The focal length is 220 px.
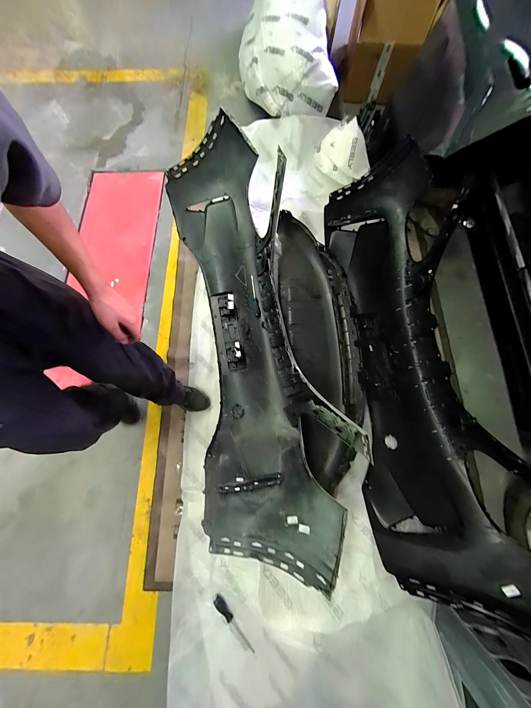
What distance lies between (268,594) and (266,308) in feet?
4.313

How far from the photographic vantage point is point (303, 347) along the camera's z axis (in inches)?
49.44

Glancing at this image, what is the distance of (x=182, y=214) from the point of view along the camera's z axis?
1.342 m

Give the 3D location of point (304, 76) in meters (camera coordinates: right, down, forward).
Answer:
(0.246, -1.730, 1.399)

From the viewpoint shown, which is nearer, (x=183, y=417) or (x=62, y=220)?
(x=62, y=220)

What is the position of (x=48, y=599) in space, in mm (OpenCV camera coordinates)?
(-1006, 1143, 1042)

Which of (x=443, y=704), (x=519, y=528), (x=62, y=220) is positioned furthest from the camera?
(x=519, y=528)

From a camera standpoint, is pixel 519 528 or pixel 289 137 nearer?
pixel 519 528

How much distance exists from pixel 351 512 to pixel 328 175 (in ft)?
6.660

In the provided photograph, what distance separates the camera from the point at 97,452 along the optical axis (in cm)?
113.6

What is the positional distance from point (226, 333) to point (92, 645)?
150.0 cm

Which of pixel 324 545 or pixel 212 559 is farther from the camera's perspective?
pixel 212 559

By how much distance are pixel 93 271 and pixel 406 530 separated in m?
1.406

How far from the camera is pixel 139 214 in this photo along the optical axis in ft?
5.313

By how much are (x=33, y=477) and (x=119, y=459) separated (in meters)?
0.437

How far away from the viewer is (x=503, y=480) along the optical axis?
102.9cm

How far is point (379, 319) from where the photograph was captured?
51.25 inches

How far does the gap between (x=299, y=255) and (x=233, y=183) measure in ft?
1.785

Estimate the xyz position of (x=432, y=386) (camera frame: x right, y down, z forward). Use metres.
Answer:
(0.861, 0.166, 1.153)

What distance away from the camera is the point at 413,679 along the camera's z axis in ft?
2.724

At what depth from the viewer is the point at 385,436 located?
111.0 cm

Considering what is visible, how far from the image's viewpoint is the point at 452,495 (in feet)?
3.105

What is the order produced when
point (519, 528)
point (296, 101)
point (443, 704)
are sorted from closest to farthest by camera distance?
point (443, 704) → point (519, 528) → point (296, 101)
